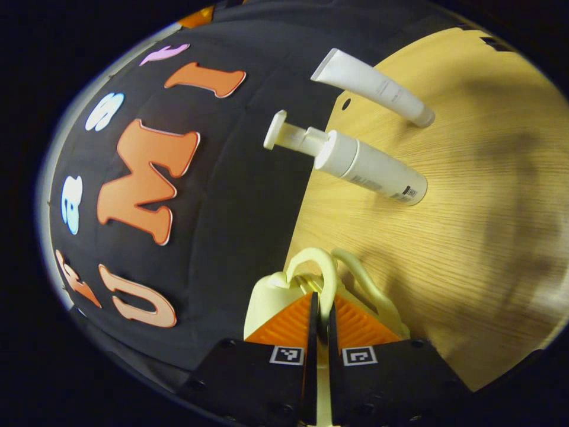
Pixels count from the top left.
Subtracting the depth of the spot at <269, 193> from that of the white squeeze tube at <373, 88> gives -49.7 centimetres.
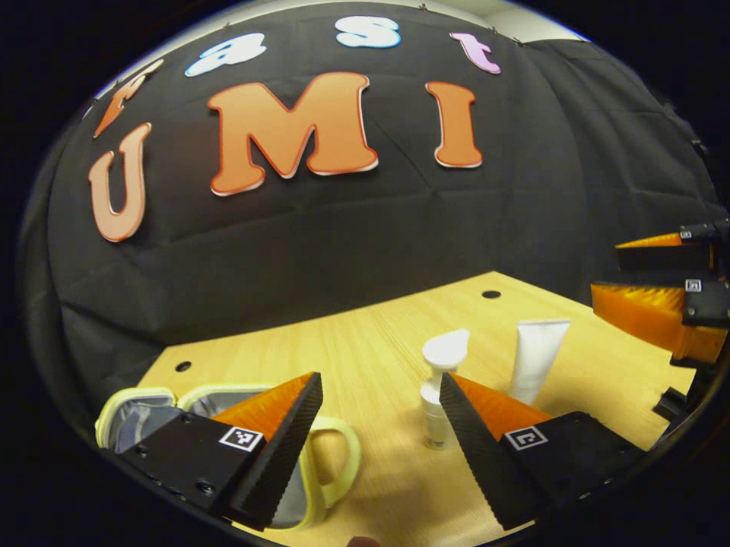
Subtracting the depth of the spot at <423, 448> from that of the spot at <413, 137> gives 29.4 centimetres.
